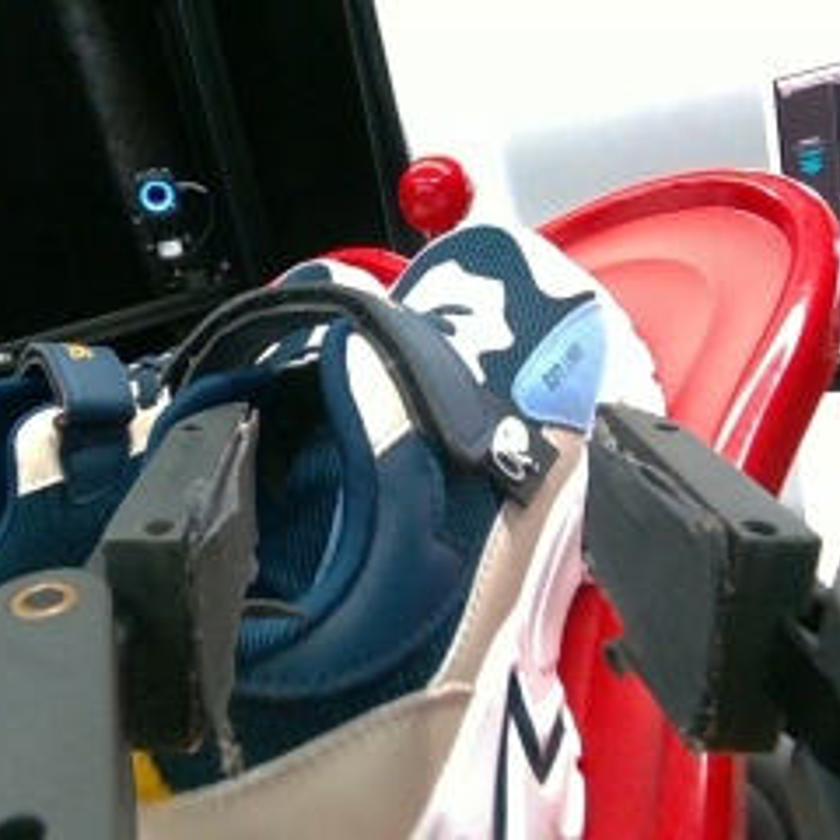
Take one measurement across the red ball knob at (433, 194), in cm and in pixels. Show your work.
True size ≈ 2.9 cm
Endpoints: (400, 211), (466, 178)
Apparent size = √((466 − 400)² + (211 − 178)²) = 74 px
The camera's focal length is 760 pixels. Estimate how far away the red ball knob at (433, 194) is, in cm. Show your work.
Distance from the camera = focal length × true size / apparent size = 760 × 2.9 / 74 = 29.8 cm
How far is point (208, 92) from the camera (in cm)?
138.8
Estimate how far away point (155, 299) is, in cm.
137.7
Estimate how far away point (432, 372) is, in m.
0.149
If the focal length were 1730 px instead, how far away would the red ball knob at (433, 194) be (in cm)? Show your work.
Distance from the camera = focal length × true size / apparent size = 1730 × 2.9 / 74 = 67.8 cm
